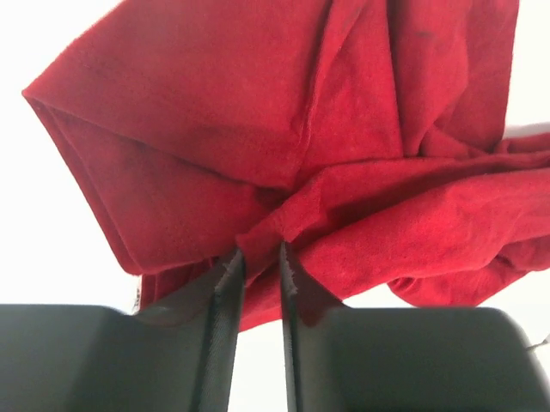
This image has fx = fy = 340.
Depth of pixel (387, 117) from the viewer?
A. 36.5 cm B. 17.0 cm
B
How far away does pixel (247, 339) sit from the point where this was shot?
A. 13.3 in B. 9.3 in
B
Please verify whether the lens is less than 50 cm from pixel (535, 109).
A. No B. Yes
B
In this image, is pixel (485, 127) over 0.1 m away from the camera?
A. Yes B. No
A
